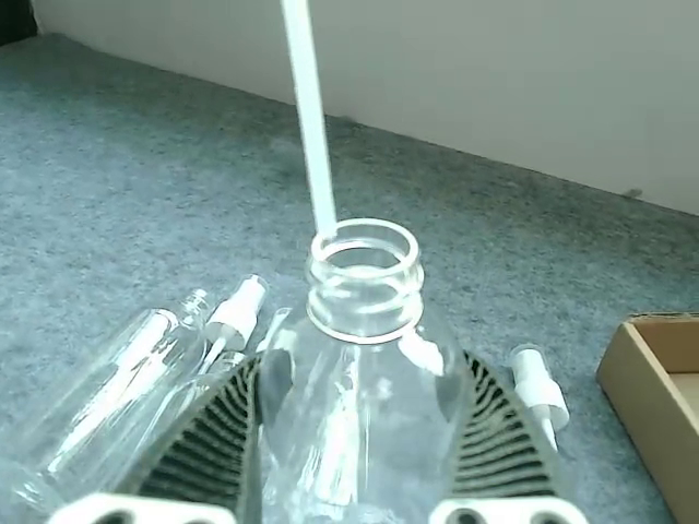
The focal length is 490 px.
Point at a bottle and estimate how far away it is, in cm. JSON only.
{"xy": [365, 388], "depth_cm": 10.1}
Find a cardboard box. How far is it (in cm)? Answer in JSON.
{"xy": [649, 366], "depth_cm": 22.0}
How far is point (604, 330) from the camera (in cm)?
29.4
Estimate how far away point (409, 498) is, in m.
0.100
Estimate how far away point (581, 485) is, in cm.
21.7
